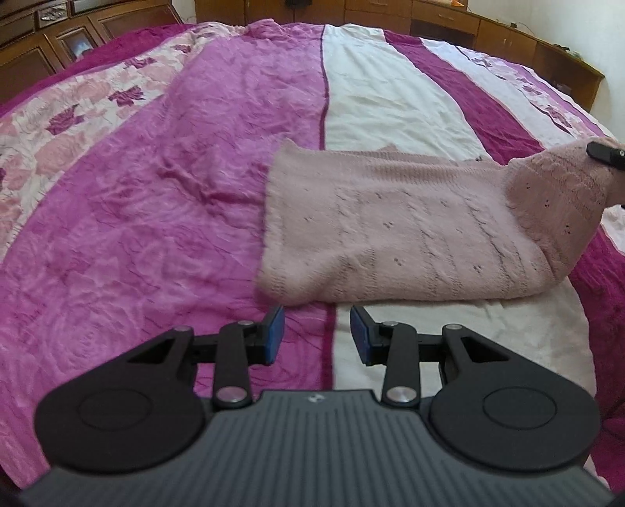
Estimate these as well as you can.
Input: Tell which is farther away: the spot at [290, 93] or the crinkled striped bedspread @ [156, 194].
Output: the spot at [290, 93]
